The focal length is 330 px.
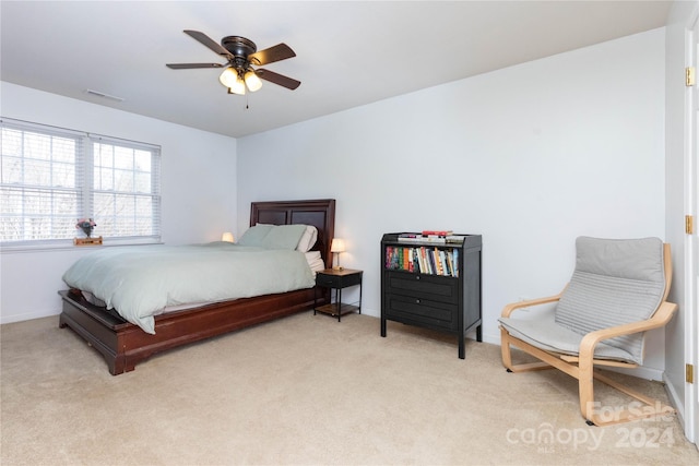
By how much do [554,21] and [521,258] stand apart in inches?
72.6

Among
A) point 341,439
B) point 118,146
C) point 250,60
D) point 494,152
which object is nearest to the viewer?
point 341,439

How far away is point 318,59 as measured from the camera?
2955 mm

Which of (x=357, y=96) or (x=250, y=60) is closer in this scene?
(x=250, y=60)

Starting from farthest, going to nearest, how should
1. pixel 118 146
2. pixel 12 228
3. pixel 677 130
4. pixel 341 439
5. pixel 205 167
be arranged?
pixel 205 167, pixel 118 146, pixel 12 228, pixel 677 130, pixel 341 439

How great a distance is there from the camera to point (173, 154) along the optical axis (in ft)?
16.3

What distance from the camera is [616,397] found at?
2117mm

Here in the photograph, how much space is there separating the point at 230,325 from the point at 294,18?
8.78ft

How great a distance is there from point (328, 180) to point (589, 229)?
2959mm

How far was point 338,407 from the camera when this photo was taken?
6.58 ft

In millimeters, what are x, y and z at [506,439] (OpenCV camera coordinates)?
(803, 1057, 1704)

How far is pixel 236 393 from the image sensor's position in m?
2.17

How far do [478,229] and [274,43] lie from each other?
2.46 m

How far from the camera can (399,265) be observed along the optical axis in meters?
3.22

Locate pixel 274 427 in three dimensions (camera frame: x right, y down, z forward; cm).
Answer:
(-41, 106, 181)

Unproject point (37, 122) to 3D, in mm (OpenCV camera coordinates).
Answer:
(-3540, -1252, 3777)

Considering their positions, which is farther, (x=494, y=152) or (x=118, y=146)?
(x=118, y=146)

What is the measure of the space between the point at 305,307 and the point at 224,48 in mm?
2808

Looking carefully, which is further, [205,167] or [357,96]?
[205,167]

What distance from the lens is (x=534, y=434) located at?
1737 mm

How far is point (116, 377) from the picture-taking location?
2.39 m

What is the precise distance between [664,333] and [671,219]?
0.82 m

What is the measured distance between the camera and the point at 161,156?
4.83 m
